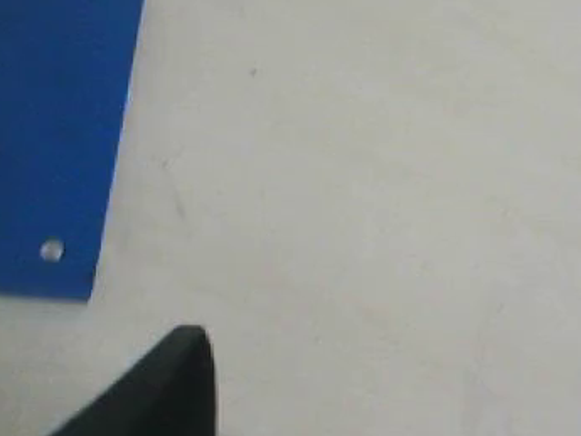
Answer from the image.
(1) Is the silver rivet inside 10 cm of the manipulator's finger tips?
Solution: no
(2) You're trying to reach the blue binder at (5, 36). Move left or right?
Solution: left
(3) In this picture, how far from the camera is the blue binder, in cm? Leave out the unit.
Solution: 35.1
